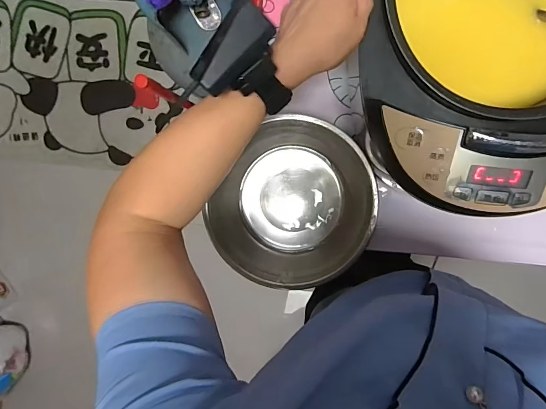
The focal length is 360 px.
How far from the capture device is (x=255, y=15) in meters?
0.263

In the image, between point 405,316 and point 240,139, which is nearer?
point 405,316

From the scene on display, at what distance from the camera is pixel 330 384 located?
0.203 m

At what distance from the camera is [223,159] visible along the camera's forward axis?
0.329 meters

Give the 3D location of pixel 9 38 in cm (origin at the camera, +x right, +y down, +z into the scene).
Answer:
(-93.1, -58.7, 134.6)

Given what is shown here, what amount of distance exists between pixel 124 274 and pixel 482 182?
12.14 inches

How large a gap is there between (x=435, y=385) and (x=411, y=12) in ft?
1.243

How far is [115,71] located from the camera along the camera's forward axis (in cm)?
131.7

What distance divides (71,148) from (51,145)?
67mm

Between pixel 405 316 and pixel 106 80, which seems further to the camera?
pixel 106 80

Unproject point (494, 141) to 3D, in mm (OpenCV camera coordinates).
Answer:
(185, -53, 293)

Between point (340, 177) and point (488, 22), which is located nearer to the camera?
point (488, 22)

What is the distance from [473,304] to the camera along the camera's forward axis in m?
0.262

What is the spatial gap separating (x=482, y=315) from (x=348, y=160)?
265mm

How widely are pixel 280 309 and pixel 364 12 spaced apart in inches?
21.44

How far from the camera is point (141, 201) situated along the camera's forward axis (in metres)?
0.293

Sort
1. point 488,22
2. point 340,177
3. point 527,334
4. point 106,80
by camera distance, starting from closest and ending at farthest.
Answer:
point 527,334 < point 488,22 < point 340,177 < point 106,80

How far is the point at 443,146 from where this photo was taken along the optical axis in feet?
1.007

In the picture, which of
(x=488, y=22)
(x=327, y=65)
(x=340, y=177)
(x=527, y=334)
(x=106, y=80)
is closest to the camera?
(x=527, y=334)

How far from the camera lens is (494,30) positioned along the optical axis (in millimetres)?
373

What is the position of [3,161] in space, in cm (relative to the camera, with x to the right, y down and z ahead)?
(-99.0, -16.0, 140.0)

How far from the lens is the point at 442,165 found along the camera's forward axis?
313 mm

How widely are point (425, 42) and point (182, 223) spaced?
332mm
